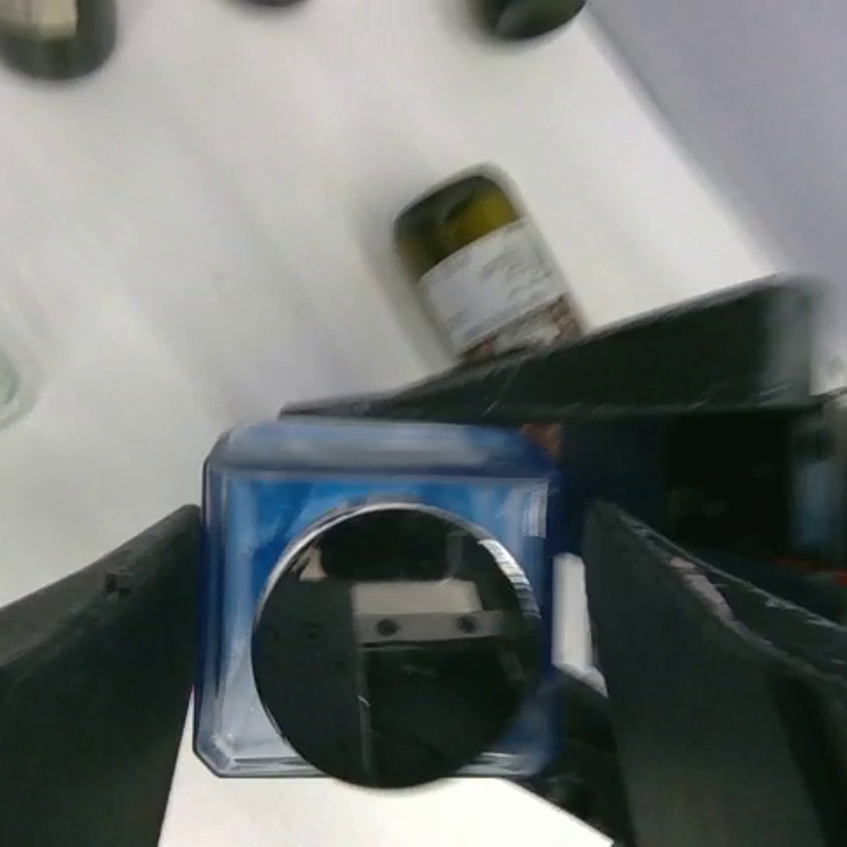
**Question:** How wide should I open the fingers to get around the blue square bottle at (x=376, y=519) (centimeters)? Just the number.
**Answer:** 5.8

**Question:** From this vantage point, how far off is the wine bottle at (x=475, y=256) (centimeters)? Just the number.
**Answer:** 40.0

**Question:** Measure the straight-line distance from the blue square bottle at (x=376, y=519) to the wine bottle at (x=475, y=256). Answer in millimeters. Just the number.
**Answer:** 296

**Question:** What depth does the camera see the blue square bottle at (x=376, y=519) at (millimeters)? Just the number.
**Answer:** 125

